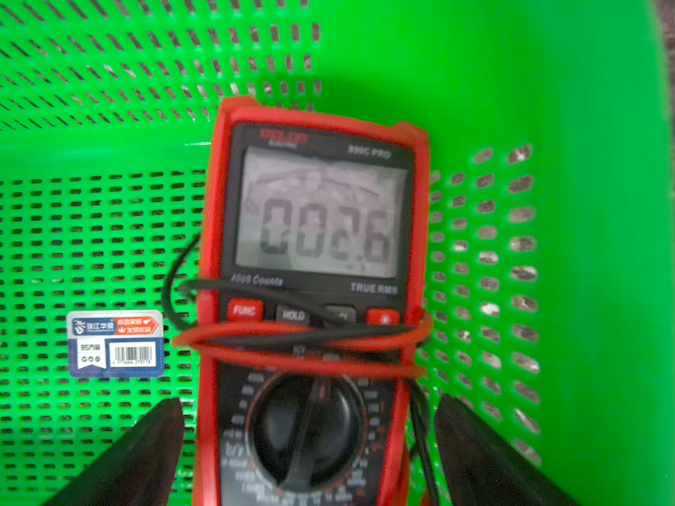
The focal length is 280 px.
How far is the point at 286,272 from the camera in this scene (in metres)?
0.089

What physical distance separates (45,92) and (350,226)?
5.64 inches

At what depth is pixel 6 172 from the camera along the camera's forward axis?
0.459 ft

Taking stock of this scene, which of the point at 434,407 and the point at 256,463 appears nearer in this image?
the point at 256,463

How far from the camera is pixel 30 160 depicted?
0.457 ft

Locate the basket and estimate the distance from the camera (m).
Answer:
(608, 218), 0.067 m

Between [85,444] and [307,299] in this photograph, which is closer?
[307,299]

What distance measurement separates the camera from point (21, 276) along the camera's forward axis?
0.140 meters

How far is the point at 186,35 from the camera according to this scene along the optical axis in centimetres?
9.6

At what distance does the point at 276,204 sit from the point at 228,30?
0.204ft

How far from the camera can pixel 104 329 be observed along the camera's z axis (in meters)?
0.143

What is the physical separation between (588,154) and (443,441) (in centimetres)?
8.5

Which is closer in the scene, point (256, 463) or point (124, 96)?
point (256, 463)

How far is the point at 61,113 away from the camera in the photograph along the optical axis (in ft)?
0.397

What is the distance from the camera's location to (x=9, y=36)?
0.284ft

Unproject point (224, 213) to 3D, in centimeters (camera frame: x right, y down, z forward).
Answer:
(-3.7, -1.2, 8.8)

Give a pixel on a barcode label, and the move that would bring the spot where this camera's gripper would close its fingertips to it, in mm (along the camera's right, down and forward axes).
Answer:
(116, 349), offset (-112, -1, 49)

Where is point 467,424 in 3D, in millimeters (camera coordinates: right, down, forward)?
(36, 45, 84)

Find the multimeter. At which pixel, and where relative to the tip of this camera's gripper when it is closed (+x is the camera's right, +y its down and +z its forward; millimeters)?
(313, 218), offset (2, -61, -4)

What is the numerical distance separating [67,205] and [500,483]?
0.703 feet
